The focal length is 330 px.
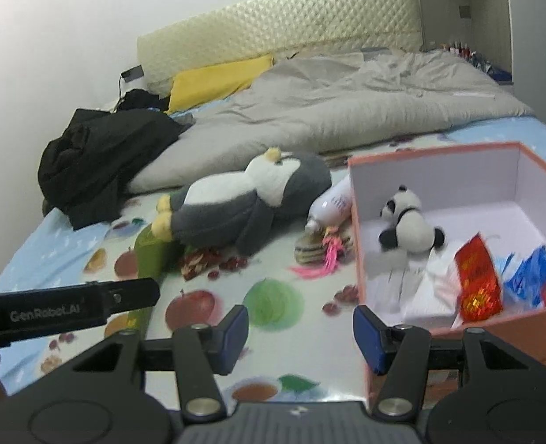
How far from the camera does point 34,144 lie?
4.633ft

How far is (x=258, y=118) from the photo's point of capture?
3.226 feet

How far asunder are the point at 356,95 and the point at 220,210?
0.562 meters

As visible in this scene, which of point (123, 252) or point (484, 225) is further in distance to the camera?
point (123, 252)

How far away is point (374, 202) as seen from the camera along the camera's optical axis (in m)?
0.521

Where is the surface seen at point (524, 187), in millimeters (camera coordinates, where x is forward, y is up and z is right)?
(428, 63, 417)

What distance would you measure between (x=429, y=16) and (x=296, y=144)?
5.586 feet

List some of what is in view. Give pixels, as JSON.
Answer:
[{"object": "orange box", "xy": [493, 327]}]

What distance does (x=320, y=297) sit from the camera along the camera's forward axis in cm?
43.2

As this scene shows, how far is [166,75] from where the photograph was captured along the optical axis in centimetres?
193.5

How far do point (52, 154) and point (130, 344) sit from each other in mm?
966

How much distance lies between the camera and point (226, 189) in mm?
544

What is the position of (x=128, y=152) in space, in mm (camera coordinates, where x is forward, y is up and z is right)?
(873, 202, -423)

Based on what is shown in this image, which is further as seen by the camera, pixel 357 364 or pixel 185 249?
pixel 185 249

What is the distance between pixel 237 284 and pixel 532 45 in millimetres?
2078

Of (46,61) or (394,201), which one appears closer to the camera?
(394,201)

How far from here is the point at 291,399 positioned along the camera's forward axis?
313 mm

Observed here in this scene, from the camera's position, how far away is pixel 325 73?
1.165 m
